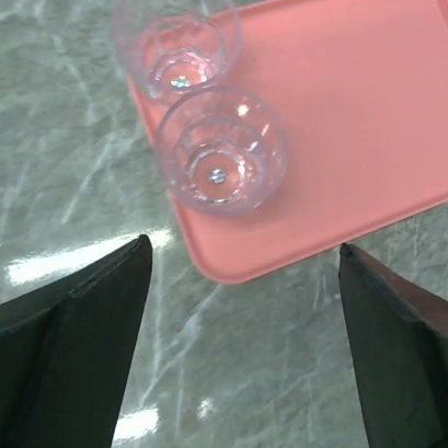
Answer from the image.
The tray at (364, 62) is to the right of the end effector, true? (yes/no)
Yes.

How much approach distance remains between the fingertips and the tray in centimetres? Roughly is fine. Say it as you would aloud.
Twenty-seven centimetres.

